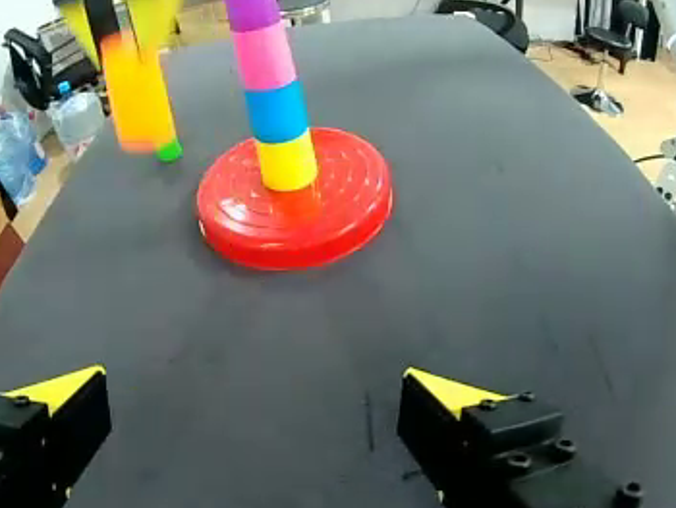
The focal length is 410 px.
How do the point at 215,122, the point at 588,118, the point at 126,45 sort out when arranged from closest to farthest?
the point at 126,45 < the point at 588,118 < the point at 215,122

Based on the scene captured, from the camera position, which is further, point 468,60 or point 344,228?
point 468,60

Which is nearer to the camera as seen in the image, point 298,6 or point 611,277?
point 611,277

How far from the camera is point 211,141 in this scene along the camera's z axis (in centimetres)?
48.5

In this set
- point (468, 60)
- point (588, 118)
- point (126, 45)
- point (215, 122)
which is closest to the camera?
point (126, 45)

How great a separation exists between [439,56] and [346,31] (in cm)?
27.9

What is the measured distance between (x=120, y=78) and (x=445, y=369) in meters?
0.249

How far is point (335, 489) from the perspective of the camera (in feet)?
0.626

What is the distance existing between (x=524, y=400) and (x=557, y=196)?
0.327 m

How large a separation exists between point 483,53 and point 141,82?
64.3 centimetres

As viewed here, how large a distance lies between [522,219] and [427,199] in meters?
0.087

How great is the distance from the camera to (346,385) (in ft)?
0.777

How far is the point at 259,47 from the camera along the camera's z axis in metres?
0.254

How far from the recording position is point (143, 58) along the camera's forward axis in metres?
0.169

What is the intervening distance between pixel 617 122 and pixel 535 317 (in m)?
2.284

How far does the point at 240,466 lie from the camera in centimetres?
20.2

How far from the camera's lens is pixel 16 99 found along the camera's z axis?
1.902m

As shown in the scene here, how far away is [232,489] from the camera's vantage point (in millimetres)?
192

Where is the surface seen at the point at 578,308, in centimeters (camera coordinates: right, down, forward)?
(17.4, 4.0, 25.4)

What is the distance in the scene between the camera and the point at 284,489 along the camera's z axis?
192mm

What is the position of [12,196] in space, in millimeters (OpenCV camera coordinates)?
(-1804, -306, 1725)

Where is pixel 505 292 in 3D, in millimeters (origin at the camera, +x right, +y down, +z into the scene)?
(120, 28, 274)

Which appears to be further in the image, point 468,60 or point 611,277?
point 468,60
